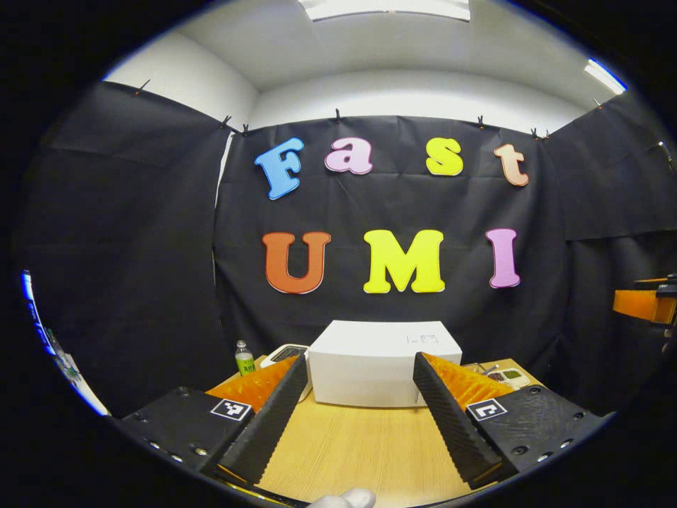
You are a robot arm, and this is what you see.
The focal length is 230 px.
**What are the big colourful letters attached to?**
They are on the black cloth hanging at the back.

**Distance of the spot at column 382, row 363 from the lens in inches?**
It's about 18.4 in away.

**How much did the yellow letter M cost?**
I can't tell its price from the photo.

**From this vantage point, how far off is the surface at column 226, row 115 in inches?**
Roughly 37.4 in.

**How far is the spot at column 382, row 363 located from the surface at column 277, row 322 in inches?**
Close to 22.9 in.

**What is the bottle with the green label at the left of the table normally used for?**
It is normally used for holding a drink.

